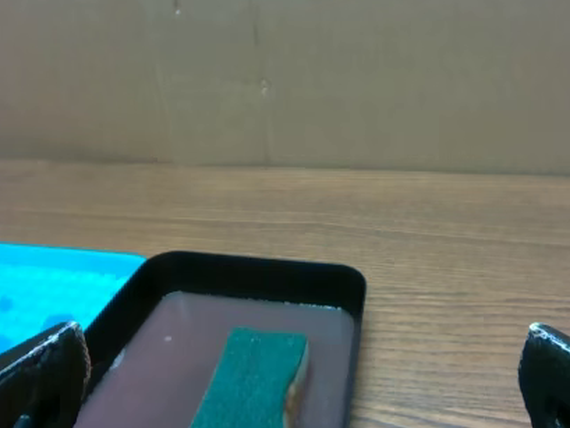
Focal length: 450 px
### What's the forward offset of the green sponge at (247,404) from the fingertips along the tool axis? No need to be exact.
It's 0.11 m.

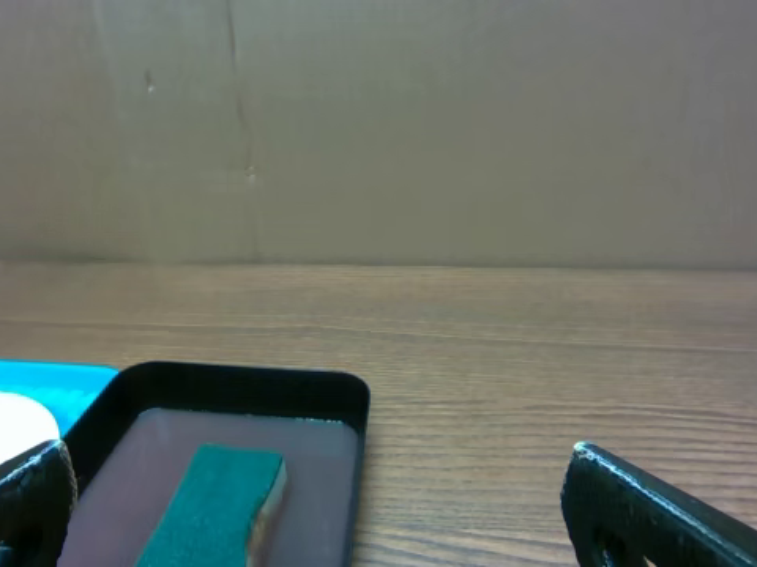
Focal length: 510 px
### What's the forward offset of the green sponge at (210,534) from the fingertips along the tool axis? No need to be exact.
It's 0.11 m.

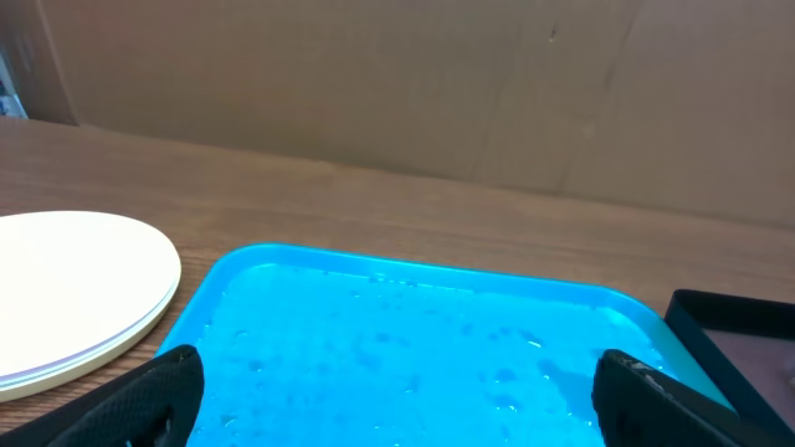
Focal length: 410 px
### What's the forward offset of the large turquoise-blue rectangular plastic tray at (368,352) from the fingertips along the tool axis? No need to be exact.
It's 0.16 m.

